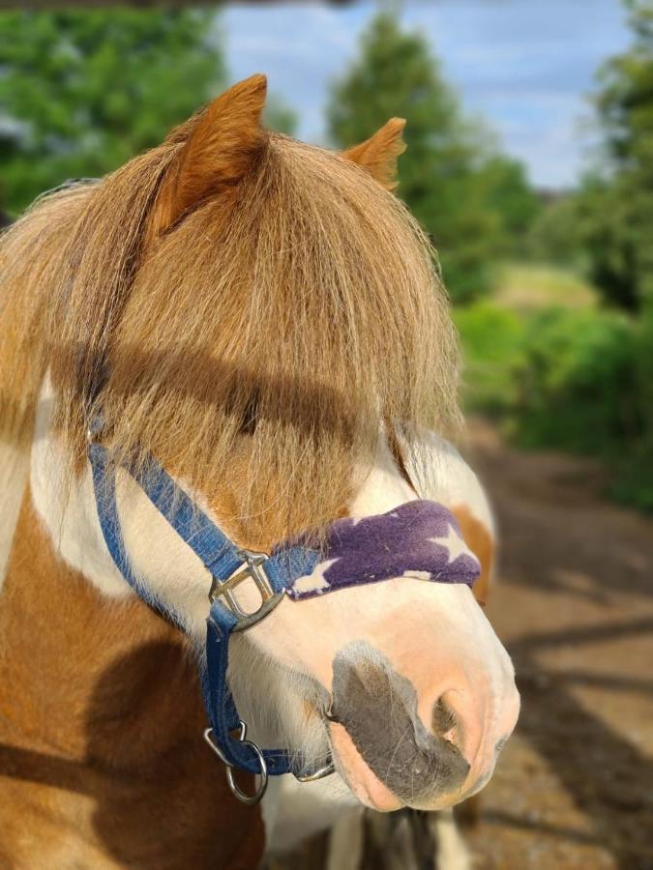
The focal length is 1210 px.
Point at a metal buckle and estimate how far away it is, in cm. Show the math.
Pixel: (238, 578)
Edges: (240, 630), (252, 553)
Size in the image = sqrt((252 - 240)^2 + (630 - 553)^2) = 78 px
Real size ≈ 5.0 cm
Distance from the camera = focal length * real size / size in the image = 1210 * 5.0 / 78 = 77.6 cm
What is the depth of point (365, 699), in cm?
75.2
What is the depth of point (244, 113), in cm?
77.8
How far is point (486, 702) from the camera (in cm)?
74.7
